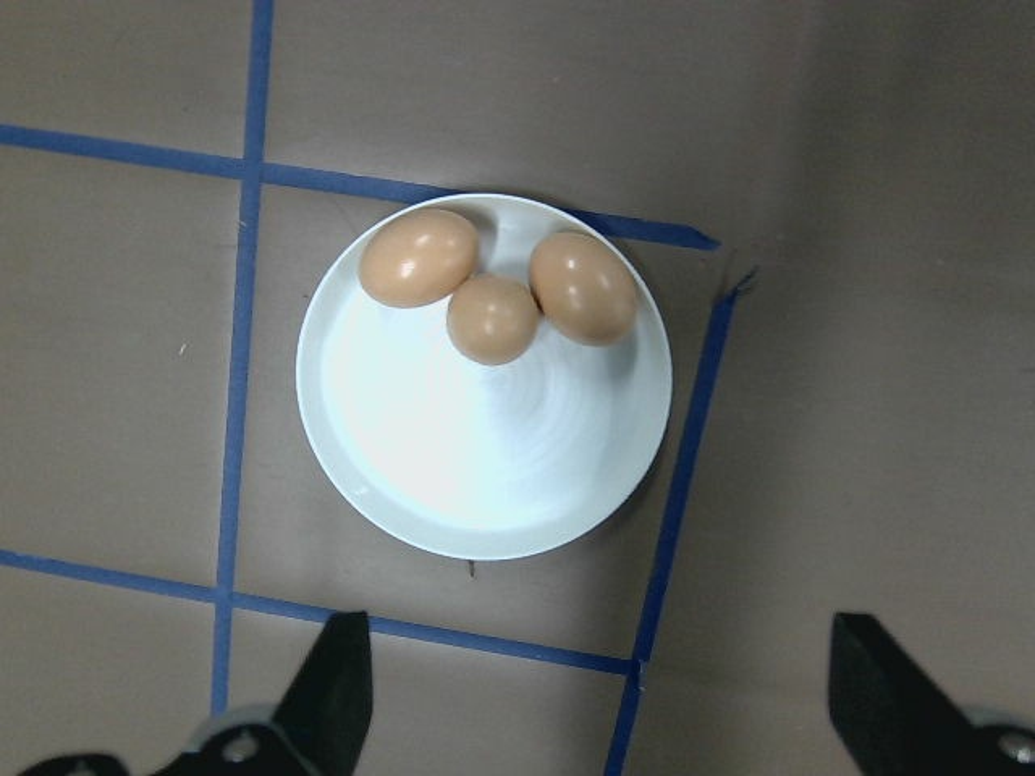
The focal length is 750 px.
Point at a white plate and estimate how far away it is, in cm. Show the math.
Location: (476, 461)
Opposite edges: (296, 376), (670, 376)
Size in pixels = 670 - 296 = 374 px
Real size ≈ 18.2 cm
Depth = focal length * real size / size in pixels = 750 * 18.2 / 374 = 36.5 cm
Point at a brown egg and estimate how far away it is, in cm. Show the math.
Location: (422, 254)
Opposite edges: (363, 257), (476, 257)
Size in pixels = 476 - 363 = 113 px
Real size ≈ 5.1 cm
Depth = focal length * real size / size in pixels = 750 * 5.1 / 113 = 33.8 cm
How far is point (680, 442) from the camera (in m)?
0.378
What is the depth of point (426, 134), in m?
0.352
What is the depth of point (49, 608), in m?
0.434
